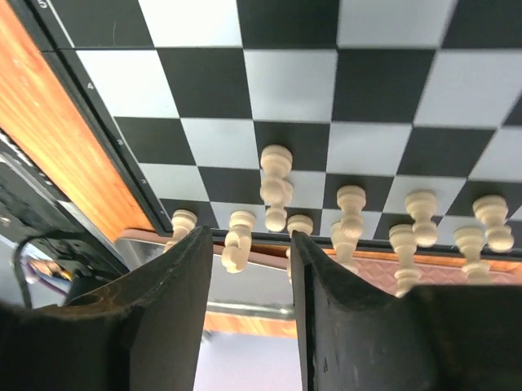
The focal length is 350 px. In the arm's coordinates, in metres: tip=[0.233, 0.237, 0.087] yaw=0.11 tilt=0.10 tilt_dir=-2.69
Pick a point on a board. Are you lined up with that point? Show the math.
Board: pixel (439, 95)
Where the gripper would land: (260, 161)
Gap right in the image ≈ 0.073 m
Gap up in the image ≈ 0.041 m
Image right, in the arm's axes = (cos(yaw), sin(yaw)) = (cos(0.11), sin(0.11)) = (0.994, 0.110)
Image up, in the arm's axes = (-sin(yaw), cos(yaw)) = (-0.110, 0.994)
Move = gap right × image right + gap up × image up = 0.073 × (0.994, 0.110) + 0.041 × (-0.110, 0.994) = (0.068, 0.049) m
Goal = tip + move = (0.233, 0.237) + (0.068, 0.049) = (0.301, 0.286) m
Length of the move = √(0.068² + 0.049²) = 0.084 m
Lined up (within 0.02 m)? 0.084 ≥ 0.02, so no
